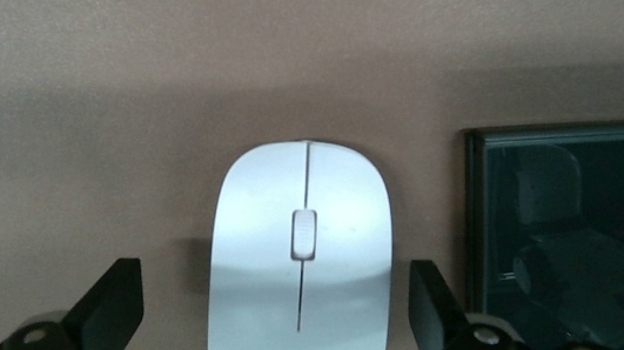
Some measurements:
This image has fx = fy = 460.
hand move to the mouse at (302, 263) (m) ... right: 0.010, up: 0.021 and back: 0.027
